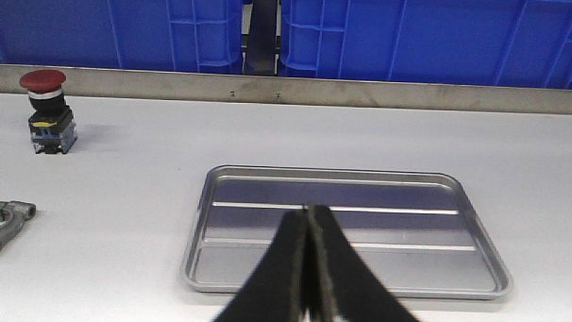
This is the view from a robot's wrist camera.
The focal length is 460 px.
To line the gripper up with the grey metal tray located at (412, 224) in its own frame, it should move 91 mm to the right and 154 mm down.
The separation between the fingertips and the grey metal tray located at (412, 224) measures 302 mm.
